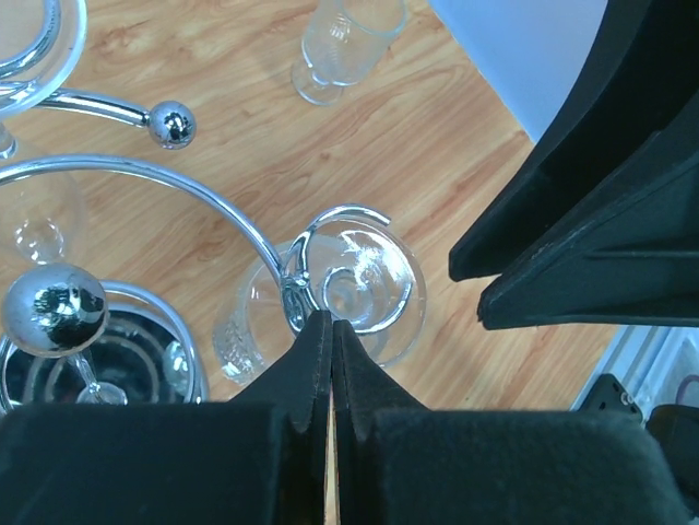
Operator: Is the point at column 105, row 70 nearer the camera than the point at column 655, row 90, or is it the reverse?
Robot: I'd say the point at column 655, row 90.
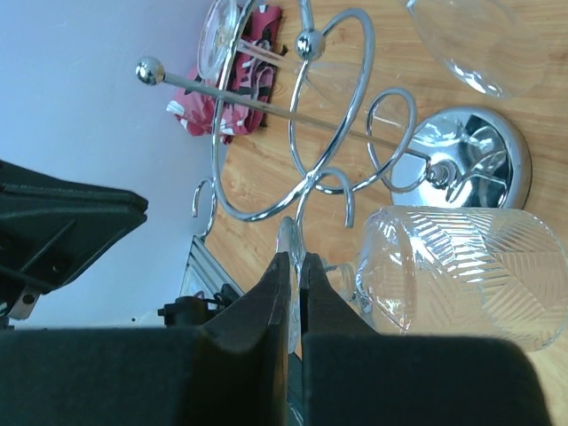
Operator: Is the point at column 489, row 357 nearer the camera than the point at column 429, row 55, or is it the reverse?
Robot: I'd say the point at column 489, row 357.
